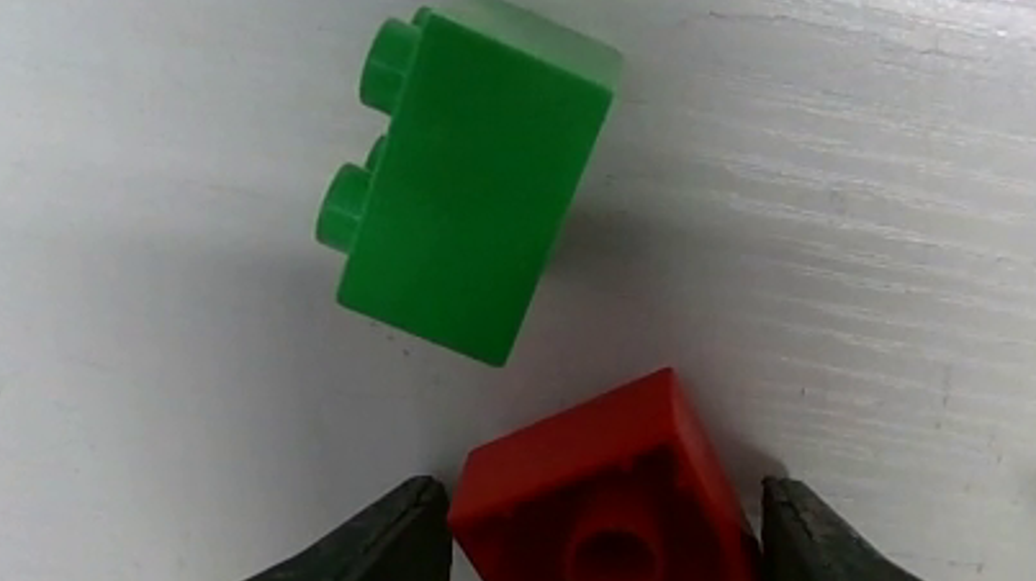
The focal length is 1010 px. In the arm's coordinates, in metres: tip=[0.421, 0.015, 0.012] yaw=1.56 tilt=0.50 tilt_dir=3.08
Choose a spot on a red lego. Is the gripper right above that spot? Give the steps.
Red lego: pixel (597, 520)
Where the gripper would land: (602, 501)
Gap right in the image ≈ 0.000 m
Gap up in the image ≈ 0.008 m
Image right, in the arm's axes = (cos(yaw), sin(yaw)) = (cos(1.56), sin(1.56)) = (0.011, 1.000)
Image up, in the arm's axes = (-sin(yaw), cos(yaw)) = (-1.000, 0.011)
Move = gap right × image right + gap up × image up = 0.000 × (0.011, 1.000) + 0.008 × (-1.000, 0.011) = (-0.008, 0.000) m
New position = tip + move = (0.421, 0.015) + (-0.008, 0.000) = (0.413, 0.015) m
Length of the move = √((-0.008)² + 0.000²) = 0.008 m
Lined up (within 0.02 m)? 0.008 < 0.02, so yes
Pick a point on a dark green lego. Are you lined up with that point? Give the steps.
Dark green lego: pixel (494, 96)
Where the gripper would land: (602, 501)
Gap right in the image ≈ -0.009 m
Gap up in the image ≈ 0.061 m
Image right, in the arm's axes = (cos(yaw), sin(yaw)) = (cos(1.56), sin(1.56)) = (0.011, 1.000)
Image up, in the arm's axes = (-sin(yaw), cos(yaw)) = (-1.000, 0.011)
Move = gap right × image right + gap up × image up = -0.009 × (0.011, 1.000) + 0.061 × (-1.000, 0.011) = (-0.061, -0.008) m
New position = tip + move = (0.421, 0.015) + (-0.061, -0.008) = (0.360, 0.007) m
Length of the move = √((-0.061)² + (-0.008)²) = 0.062 m
Lined up (within 0.02 m)? 0.062 ≥ 0.02, so no
